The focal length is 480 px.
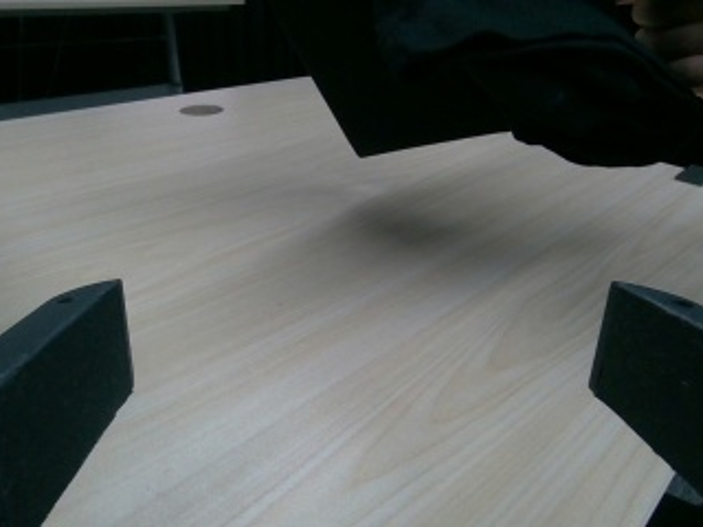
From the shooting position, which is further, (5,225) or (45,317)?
(5,225)

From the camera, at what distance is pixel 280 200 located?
34.5 centimetres

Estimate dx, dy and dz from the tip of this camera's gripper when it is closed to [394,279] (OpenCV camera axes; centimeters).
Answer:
(2.2, 0.2, 15.4)

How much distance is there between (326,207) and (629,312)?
0.870 ft

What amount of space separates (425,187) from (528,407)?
0.22 metres

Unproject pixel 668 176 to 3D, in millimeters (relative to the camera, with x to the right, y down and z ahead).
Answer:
(271, -75, 426)

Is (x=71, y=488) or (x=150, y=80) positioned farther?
(x=150, y=80)

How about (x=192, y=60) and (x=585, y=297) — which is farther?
(x=192, y=60)

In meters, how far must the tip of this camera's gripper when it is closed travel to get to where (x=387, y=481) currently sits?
0.08

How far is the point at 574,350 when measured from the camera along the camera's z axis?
227 mm

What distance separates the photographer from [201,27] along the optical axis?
204.1 cm

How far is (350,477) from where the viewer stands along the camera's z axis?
162 millimetres

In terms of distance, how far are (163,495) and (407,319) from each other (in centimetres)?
13.3

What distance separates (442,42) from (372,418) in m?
0.15

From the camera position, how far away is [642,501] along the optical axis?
0.537 feet

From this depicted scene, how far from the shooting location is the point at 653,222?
0.35m

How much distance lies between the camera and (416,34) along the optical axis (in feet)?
0.63

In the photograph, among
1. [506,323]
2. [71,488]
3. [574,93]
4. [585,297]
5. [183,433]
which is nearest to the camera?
[71,488]

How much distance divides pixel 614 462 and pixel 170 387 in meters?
0.17

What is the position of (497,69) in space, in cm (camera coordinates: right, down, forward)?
(5.9, -7.9, 19.8)

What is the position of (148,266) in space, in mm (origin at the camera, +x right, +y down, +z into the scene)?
(-116, 2, 263)

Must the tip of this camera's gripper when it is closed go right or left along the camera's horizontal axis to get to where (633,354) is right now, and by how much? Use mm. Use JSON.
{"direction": "right", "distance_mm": 49}

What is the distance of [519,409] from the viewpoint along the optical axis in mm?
194

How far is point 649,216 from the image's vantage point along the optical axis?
356mm

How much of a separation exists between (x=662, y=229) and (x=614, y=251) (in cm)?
5.8

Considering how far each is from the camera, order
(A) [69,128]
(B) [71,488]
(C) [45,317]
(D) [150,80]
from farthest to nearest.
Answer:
(D) [150,80]
(A) [69,128]
(B) [71,488]
(C) [45,317]

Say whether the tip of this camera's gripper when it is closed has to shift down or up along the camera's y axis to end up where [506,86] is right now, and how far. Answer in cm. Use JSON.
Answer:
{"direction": "up", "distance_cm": 8.1}
